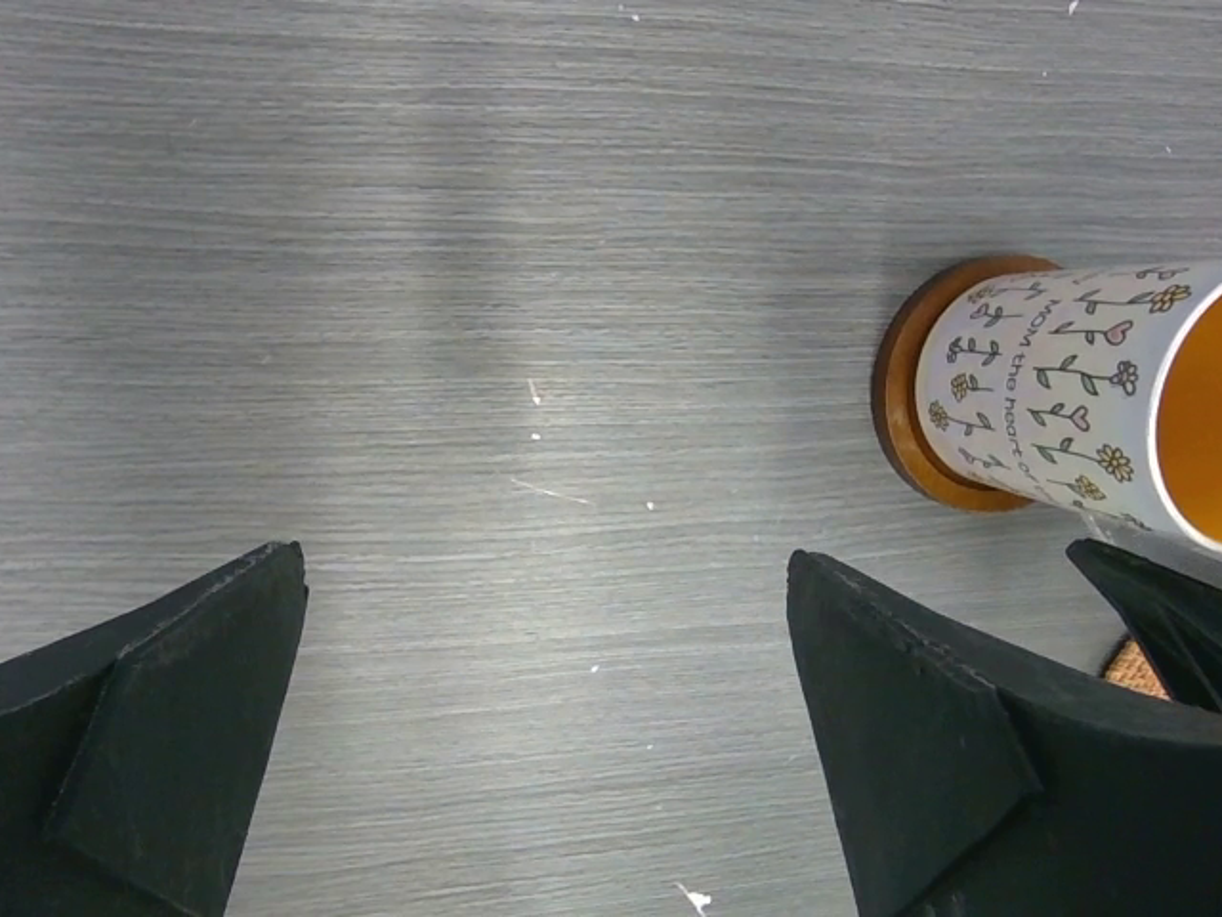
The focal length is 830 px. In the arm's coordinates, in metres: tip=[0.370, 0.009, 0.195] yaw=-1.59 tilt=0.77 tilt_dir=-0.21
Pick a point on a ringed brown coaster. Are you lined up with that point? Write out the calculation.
Ringed brown coaster: pixel (936, 482)
Spot straight below the gripper: (469, 455)
Offset right in the picture ~ 0.195 m
Offset up in the picture ~ -0.014 m
Picture right, in the arm's axes = (cos(yaw), sin(yaw)) = (cos(-1.59), sin(-1.59)) = (-0.019, -1.000)
Picture up, in the arm's axes = (-sin(yaw), cos(yaw)) = (1.000, -0.019)
Move = offset right * picture right + offset up * picture up = 0.195 * (-0.019, -1.000) + (-0.014) * (1.000, -0.019) = (-0.018, -0.195) m
Target = tip + move = (0.370, 0.009) + (-0.018, -0.195) = (0.352, -0.186) m
Distance to move = sqrt((-0.018)**2 + (-0.195)**2) = 0.196 m
Lined up (within 0.02 m)? 0.196 >= 0.02, so no
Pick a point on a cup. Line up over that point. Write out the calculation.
Cup: pixel (1138, 392)
Spot straight below the gripper: (469, 455)
Offset right in the picture ~ 0.178 m
Offset up in the picture ~ 0.027 m
Picture right, in the arm's axes = (cos(yaw), sin(yaw)) = (cos(-1.59), sin(-1.59)) = (-0.019, -1.000)
Picture up, in the arm's axes = (-sin(yaw), cos(yaw)) = (1.000, -0.019)
Move = offset right * picture right + offset up * picture up = 0.178 * (-0.019, -1.000) + 0.027 * (1.000, -0.019) = (0.024, -0.179) m
Target = tip + move = (0.370, 0.009) + (0.024, -0.179) = (0.394, -0.170) m
Distance to move = sqrt(0.024**2 + (-0.179)**2) = 0.181 m
Lined up to begin with (within 0.02 m)? 0.181 >= 0.02, so no
